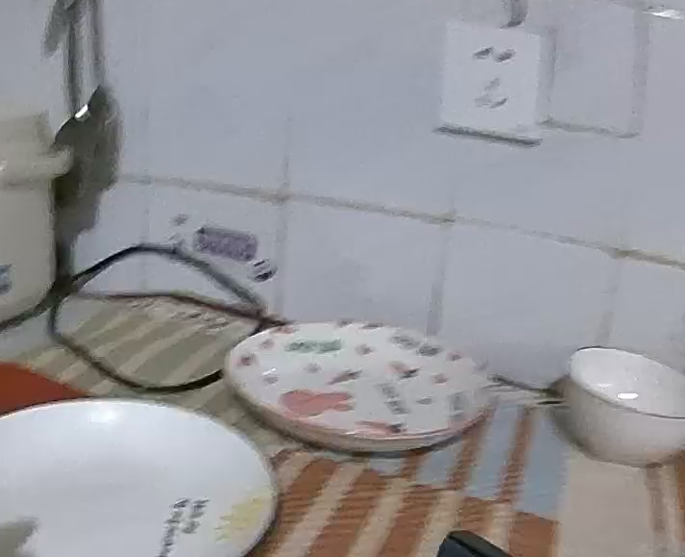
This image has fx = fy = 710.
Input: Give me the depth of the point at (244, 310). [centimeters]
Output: 69.1 cm.
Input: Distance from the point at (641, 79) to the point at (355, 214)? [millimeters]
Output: 276 mm.
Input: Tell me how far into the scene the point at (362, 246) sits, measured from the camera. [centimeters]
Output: 64.0 cm.
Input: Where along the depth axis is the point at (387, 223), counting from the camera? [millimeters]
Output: 628 mm.
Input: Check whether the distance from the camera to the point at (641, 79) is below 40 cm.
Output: No.
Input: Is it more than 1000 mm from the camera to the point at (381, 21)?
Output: No.
